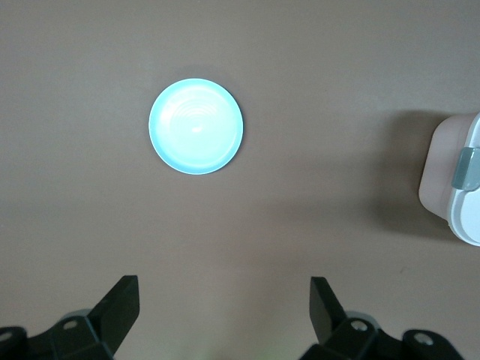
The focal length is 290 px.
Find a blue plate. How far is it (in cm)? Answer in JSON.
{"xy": [196, 124], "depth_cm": 57.5}
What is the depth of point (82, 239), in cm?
63.2
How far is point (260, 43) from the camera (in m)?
0.551
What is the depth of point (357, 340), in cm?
9.7
